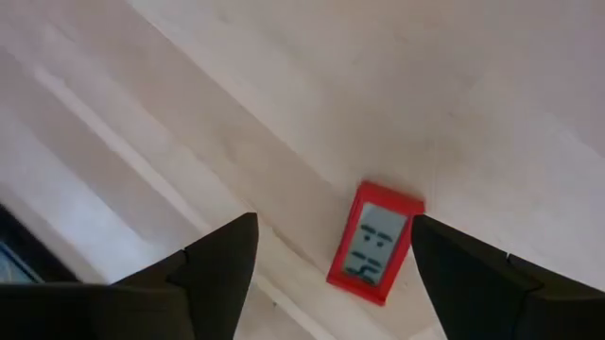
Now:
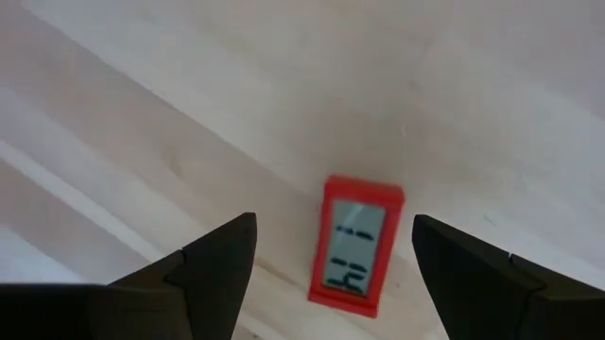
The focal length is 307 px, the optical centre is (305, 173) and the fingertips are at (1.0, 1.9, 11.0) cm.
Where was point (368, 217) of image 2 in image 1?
[390, 221]
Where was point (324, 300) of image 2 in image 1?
[340, 284]
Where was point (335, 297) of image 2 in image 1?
[350, 283]
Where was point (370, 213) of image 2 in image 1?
[392, 219]
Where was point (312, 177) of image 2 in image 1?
[347, 178]
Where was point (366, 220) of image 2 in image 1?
[388, 224]
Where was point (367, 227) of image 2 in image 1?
[388, 230]
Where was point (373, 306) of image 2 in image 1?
[383, 297]
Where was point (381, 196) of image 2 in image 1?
[405, 206]
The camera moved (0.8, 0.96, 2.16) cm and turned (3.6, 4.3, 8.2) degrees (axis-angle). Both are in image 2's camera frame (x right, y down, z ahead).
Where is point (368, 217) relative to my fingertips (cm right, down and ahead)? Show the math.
Same point in image 1: (390, 221)
Lens distortion: small
Corrected for the turn = (390, 221) rotated by (-3.6, -4.3, -8.2) degrees = (374, 229)
Shift in y = 229 - 217 = 12 px
Pixels from centre = 229 - 173 = 56 px
Depth = (focal length * move down - pixels from centre * move ahead) / shift = (307 * 0.96 - 56 * 2.16) / 12 = (294.72 - 120.96) / 12 = 173.76 / 12 = 14.5 cm
Right of the camera = (x - centre x) * depth / focal length = (368 - 305) * 14.5 / 307 = 3.0 cm
Down from the camera = (y - centre y) * depth / focal length = (217 - 173) * 14.5 / 307 = 2.1 cm
From the fingertips = (right, down, depth) - fingertips = (3.0, 2.1, 14.5) - (1.0, 1.9, 11.0) = (2.0, 0.2, 3.5) cm
Between the fingers? no
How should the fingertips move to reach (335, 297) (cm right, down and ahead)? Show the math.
Same point in image 1: (350, 283)
Lens distortion: small
Corrected for the turn = (350, 283) rotated by (-3.6, -4.3, -8.2) degrees = (344, 298)
Shift in x = 344 - 335 = 9 px, too small to triangulate
Depth: about 14.9 cm
Right of the camera = (x - centre x) * depth / focal length = (335 - 305) * 14.9 / 307 = 1.5 cm
Down from the camera = (y - centre y) * depth / focal length = (297 - 173) * 14.9 / 307 = 6.0 cm
From the fingertips = (right, down, depth) - fingertips = (1.5, 6.0, 14.9) - (1.0, 1.9, 11.0) = (0.5, 4.1, 3.9) cm
Between the fingers? no
